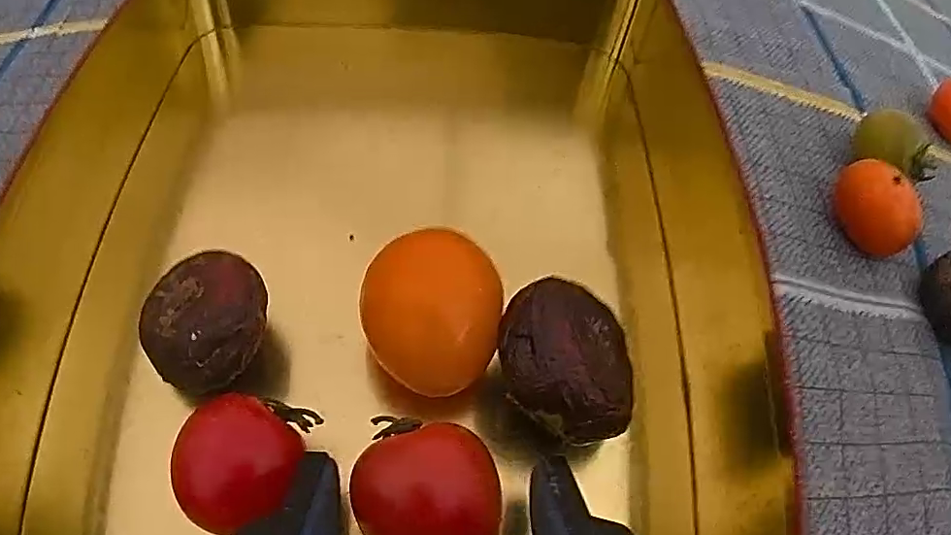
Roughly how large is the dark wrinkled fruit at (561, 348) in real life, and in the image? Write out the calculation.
Real size ≈ 3.8 cm
Edge pixels: (546, 278), (582, 443)
Size in the image = √((582 − 546)² + (443 − 278)²) = 169 px
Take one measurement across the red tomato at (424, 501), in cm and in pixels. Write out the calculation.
Real size ≈ 3.0 cm
Edge pixels: (362, 532), (495, 466)
Size in the image = √((495 − 362)² + (532 − 466)²) = 148 px
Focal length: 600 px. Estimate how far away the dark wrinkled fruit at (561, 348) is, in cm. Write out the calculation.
Distance from the camera = focal length × real size ÷ size in the image = 600 × 3.8 ÷ 169 = 13.5 cm
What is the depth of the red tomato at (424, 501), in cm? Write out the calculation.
Distance from the camera = focal length × real size ÷ size in the image = 600 × 3.0 ÷ 148 = 12.2 cm
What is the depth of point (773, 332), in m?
0.109
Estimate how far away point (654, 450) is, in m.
0.145
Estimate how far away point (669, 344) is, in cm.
15.9
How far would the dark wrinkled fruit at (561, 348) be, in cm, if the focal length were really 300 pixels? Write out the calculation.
Distance from the camera = focal length × real size ÷ size in the image = 300 × 3.8 ÷ 169 = 6.7 cm
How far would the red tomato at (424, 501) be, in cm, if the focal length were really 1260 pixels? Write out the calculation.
Distance from the camera = focal length × real size ÷ size in the image = 1260 × 3.0 ÷ 148 = 25.5 cm
